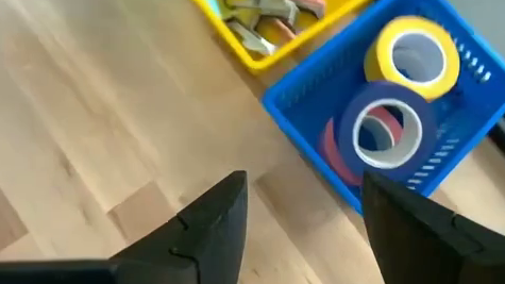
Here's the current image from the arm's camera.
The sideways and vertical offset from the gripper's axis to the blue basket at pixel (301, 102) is 0.3 in to the right and 0.9 in down.
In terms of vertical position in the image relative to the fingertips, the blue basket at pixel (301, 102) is further up.
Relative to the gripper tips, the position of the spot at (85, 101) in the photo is higher.
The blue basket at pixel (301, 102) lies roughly 6.5 in from the fingertips.
